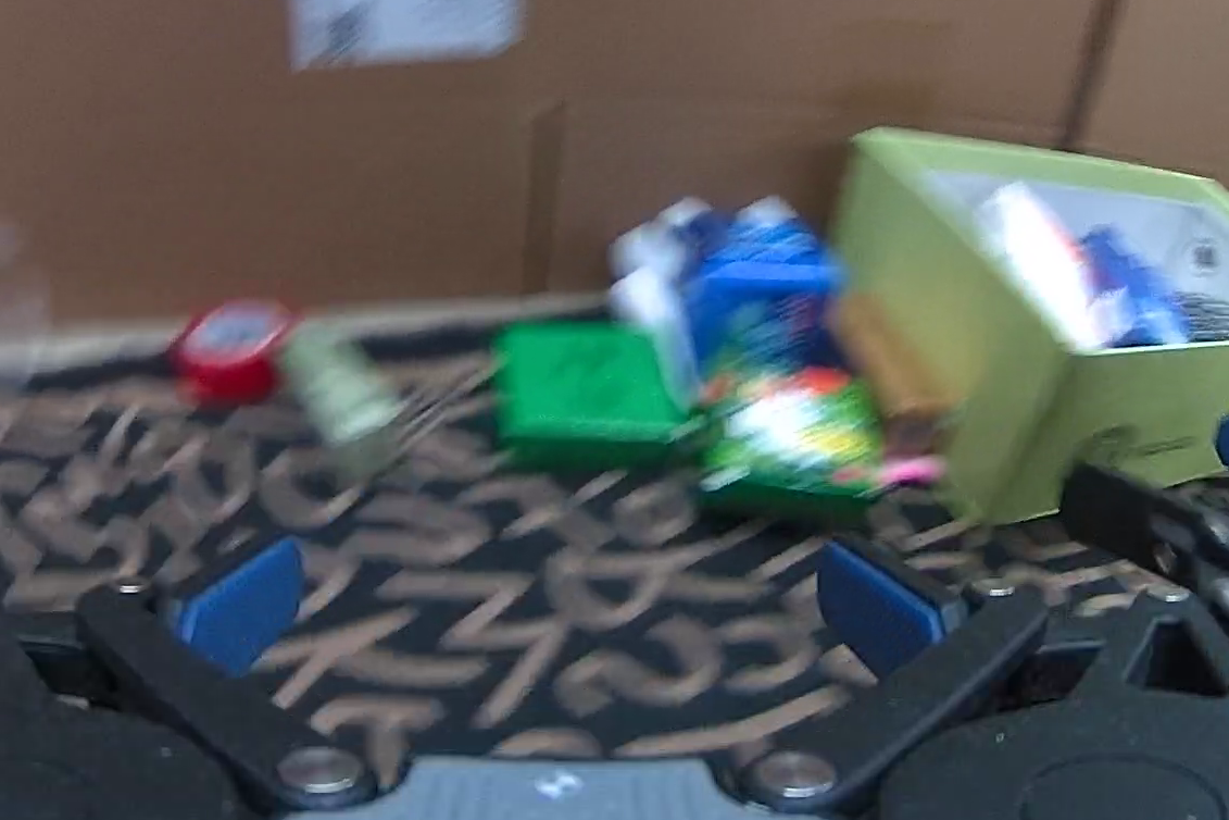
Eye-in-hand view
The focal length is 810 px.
Could you tell me whether the green box @ <581, 388> would fit into a gap 0.032 m wide?

No

